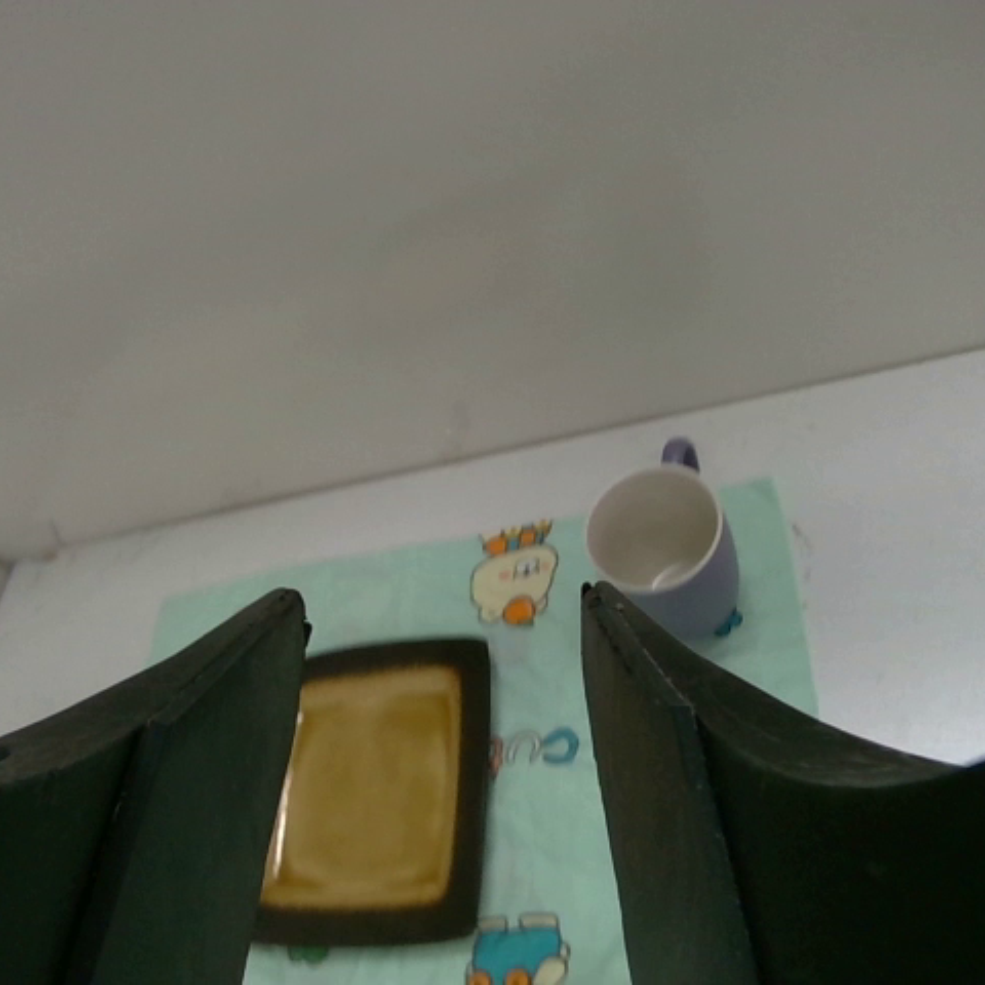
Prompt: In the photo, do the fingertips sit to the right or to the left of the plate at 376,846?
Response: Right.

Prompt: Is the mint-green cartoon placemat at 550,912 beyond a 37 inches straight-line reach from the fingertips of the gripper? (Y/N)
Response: N.

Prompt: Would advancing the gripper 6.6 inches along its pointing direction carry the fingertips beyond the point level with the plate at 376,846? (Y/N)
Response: Y.

